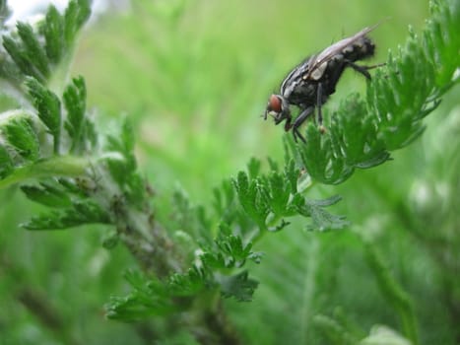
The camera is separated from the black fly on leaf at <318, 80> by 0.07 m.
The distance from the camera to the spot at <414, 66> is 0.06 m.
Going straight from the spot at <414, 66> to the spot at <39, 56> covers 0.03 m.
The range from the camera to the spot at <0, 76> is 0.07 m.
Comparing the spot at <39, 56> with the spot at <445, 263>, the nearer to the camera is the spot at <39, 56>.
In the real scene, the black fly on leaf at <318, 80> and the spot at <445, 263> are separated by 0.03 m, point to point.
